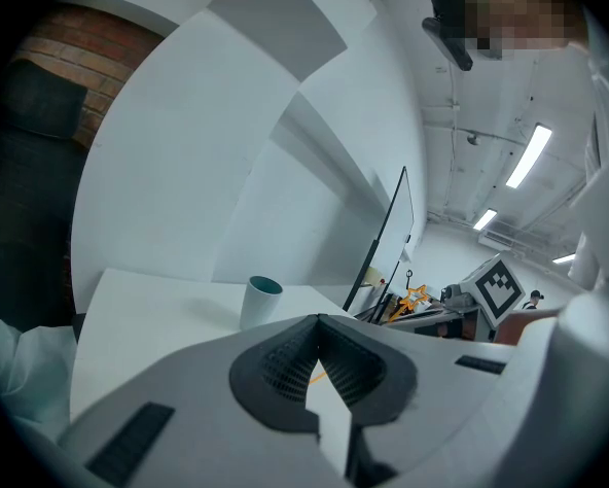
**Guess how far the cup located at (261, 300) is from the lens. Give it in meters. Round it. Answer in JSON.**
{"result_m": 0.30}

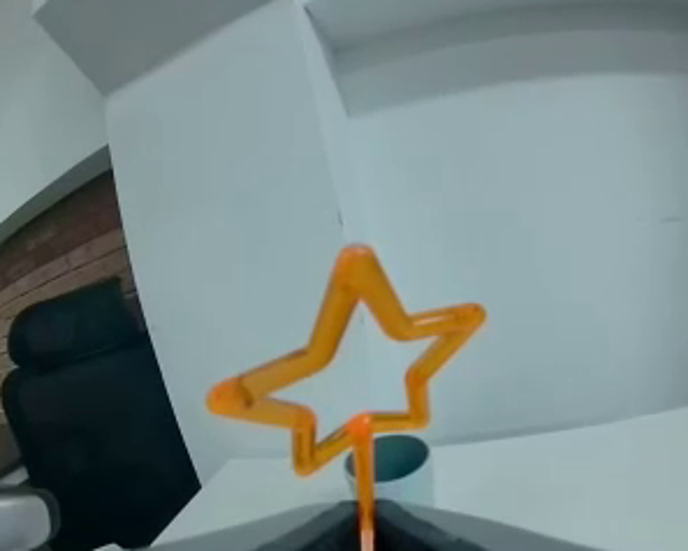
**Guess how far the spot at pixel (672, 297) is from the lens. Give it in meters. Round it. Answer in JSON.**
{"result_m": 0.51}

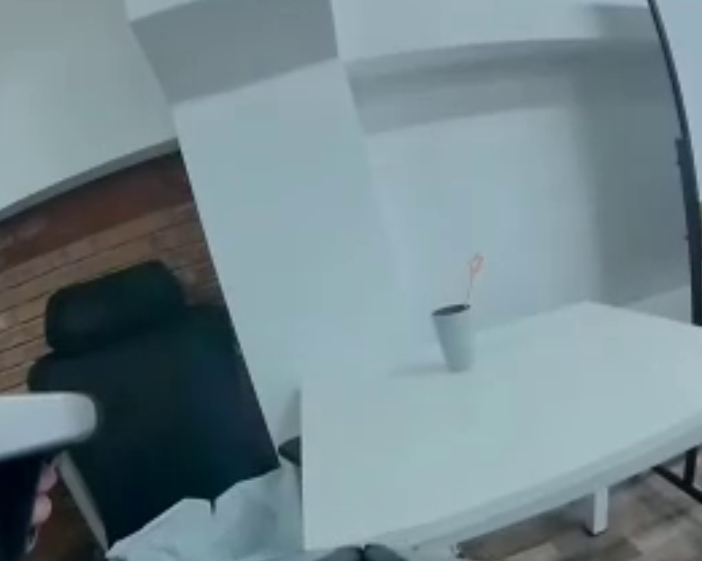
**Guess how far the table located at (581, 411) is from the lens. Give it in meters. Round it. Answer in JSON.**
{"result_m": 0.50}

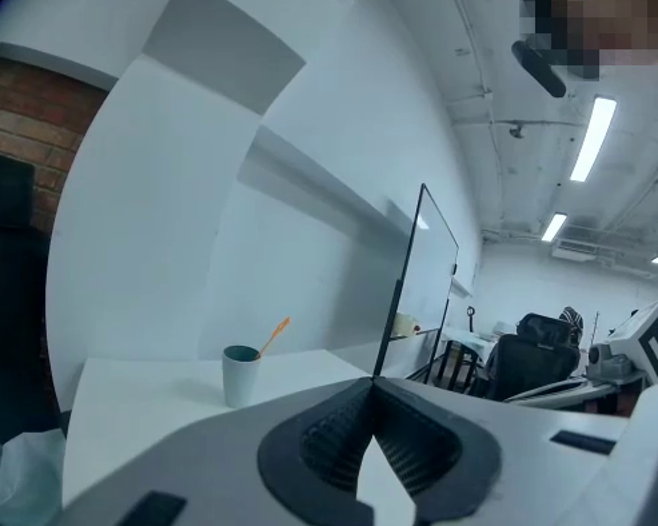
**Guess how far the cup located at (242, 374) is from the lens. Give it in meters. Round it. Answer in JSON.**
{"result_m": 0.35}

